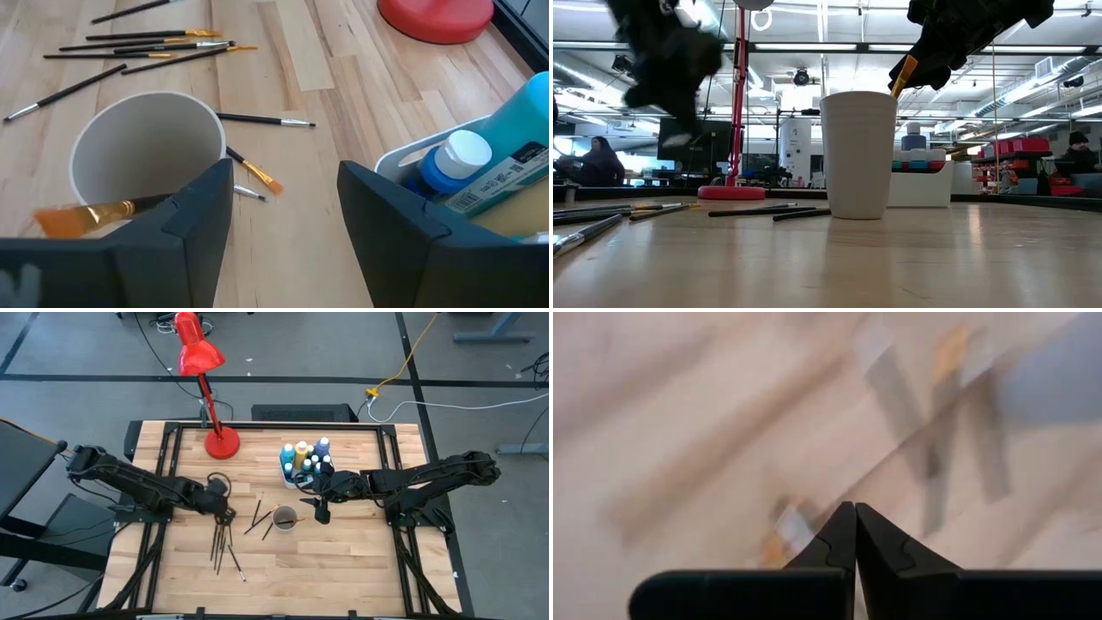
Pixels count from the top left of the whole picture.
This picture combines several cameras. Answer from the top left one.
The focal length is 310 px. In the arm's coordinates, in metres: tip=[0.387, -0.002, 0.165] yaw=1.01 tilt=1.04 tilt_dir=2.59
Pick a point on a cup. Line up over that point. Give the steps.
Cup: at (145, 148)
Going straight down, the gripper lands at: (274, 297)
Error right in the picture ≈ -0.092 m
Error up in the picture ≈ 0.075 m
Picture right, in the arm's axes = (cos(yaw), sin(yaw)) = (cos(1.01), sin(1.01)) = (0.532, 0.847)
Picture up, in the arm's axes = (-sin(yaw), cos(yaw)) = (-0.847, 0.532)
Move = error right × picture right + error up × picture up = -0.092 × (0.532, 0.847) + 0.075 × (-0.847, 0.532) = (-0.112, -0.038) m
New position = tip + move = (0.387, -0.002) + (-0.112, -0.038) = (0.275, -0.040) m
Length of the move = √((-0.112)² + (-0.038)²) = 0.118 m
Already lined up (within 0.02 m)? 0.118 ≥ 0.02, so no
